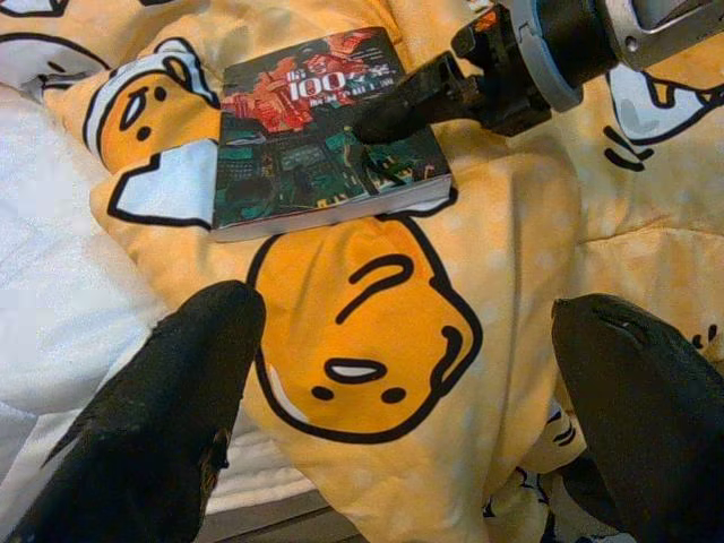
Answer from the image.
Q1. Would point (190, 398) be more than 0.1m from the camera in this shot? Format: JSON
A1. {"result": false}

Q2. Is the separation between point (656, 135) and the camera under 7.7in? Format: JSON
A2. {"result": false}

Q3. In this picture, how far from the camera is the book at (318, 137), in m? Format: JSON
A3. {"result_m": 0.302}

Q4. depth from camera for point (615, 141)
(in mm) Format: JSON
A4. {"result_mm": 325}

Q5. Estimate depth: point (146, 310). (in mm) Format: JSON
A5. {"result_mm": 287}

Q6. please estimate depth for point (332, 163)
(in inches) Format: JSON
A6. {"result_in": 11.2}

